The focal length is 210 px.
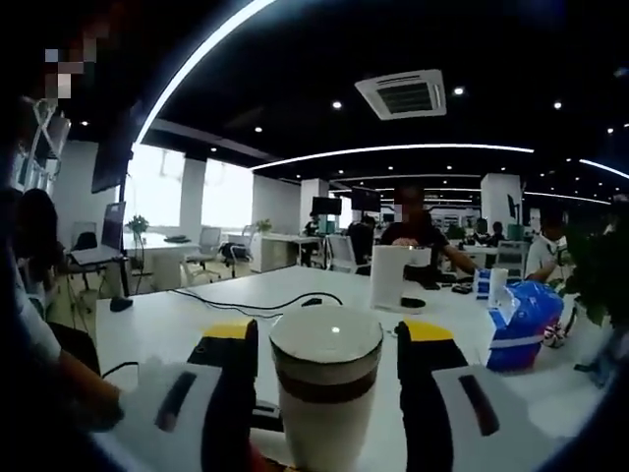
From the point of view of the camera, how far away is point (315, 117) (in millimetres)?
3371

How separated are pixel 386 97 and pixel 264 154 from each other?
368.2cm

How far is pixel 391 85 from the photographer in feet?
6.21

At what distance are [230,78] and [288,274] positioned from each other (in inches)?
112.51

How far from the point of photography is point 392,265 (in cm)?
65.3

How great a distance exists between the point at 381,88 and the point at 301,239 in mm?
3002

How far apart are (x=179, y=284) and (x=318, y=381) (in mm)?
3029

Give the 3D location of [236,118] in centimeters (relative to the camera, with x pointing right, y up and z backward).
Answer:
(-168.6, 212.7, -328.5)

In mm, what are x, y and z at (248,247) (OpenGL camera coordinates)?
(-1218, -276, -3136)

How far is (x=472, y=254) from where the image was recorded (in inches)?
94.31

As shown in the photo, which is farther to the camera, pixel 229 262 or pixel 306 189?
pixel 306 189

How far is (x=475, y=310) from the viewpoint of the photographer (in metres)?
0.55

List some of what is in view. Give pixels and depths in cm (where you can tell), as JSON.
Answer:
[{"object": "brown-banded cup lid", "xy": [325, 344], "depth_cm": 8.4}, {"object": "blue bag", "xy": [524, 320]}]

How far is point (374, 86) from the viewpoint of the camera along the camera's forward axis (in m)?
1.97

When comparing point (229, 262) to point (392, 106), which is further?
point (229, 262)

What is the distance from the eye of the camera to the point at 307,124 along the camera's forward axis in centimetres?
365.3

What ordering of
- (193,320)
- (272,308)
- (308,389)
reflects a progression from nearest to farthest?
(308,389) < (193,320) < (272,308)

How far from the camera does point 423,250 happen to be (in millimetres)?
611
